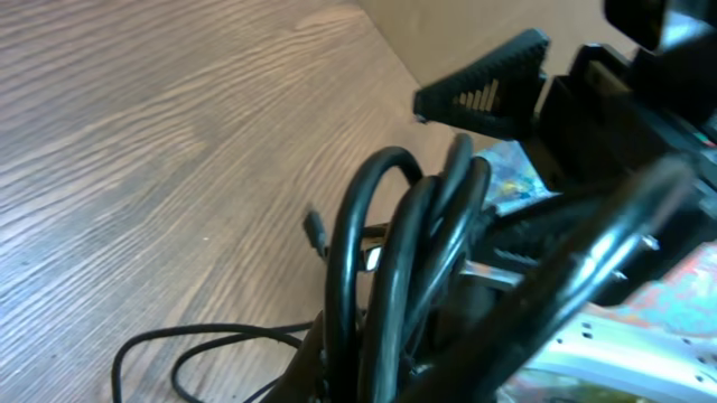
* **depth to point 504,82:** 8.2 inches
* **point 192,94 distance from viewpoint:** 15.9 inches
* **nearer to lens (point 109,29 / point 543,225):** point 543,225
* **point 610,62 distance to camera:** 7.1 inches
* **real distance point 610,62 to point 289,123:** 15.2 inches
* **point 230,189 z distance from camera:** 15.5 inches
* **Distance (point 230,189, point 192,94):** 4.6 inches
